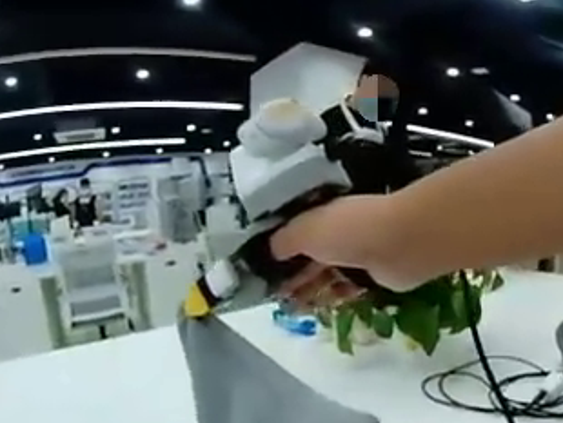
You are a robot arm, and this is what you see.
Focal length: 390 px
Question: State how much farther from the camera the spot at pixel (82, 178) is than the spot at pixel (200, 31). Answer in m.
Answer: 2.11 m

Question: Is the spot at pixel (82, 164) nearer to the camera than the spot at pixel (287, 44), or the other way round?
Answer: the spot at pixel (287, 44)

Question: How far into the scene is the spot at pixel (258, 267), counting from the camera, in m?
Answer: 0.31 m

Question: Find the depth of the spot at pixel (500, 73). Answer in m.
Answer: 4.06 m

Question: What's the range from the camera to the spot at pixel (282, 84), in m?
Answer: 3.76 m

Question: How far apart are the spot at pixel (200, 31) and the spot at pixel (258, 267) in real space, point to point, in m?
Answer: 3.87 m

